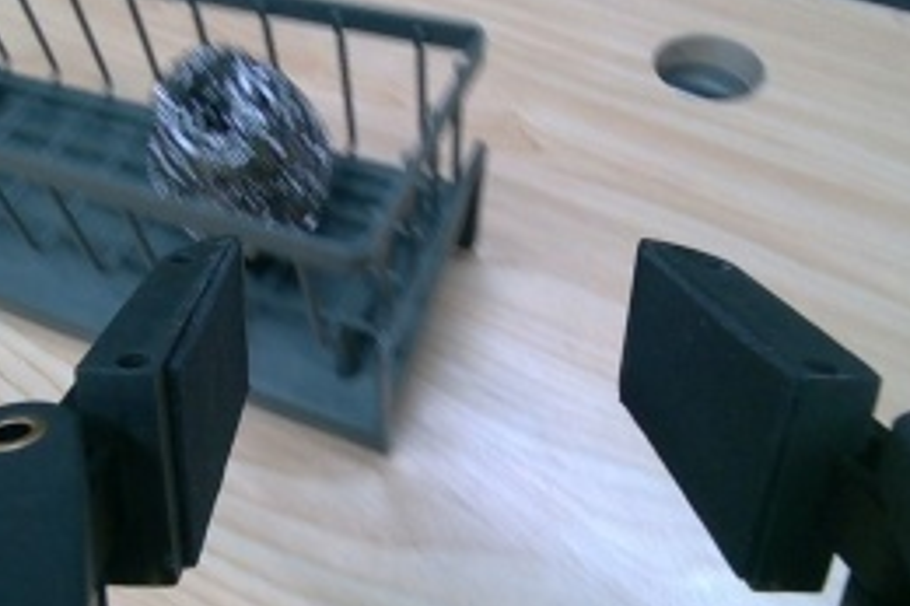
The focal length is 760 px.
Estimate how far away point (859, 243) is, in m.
0.290
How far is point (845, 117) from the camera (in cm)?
33.1
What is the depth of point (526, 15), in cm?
39.2
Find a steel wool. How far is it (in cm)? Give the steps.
Position in the image: (236, 162)
Edge pixels: (156, 107), (331, 157)
Size in the image = sqrt((331 - 156)**2 + (157 - 107)**2) = 182 px
Real size ~ 5.3 cm
Distance = focal length * real size / size in the image = 760 * 5.3 / 182 = 22.1 cm
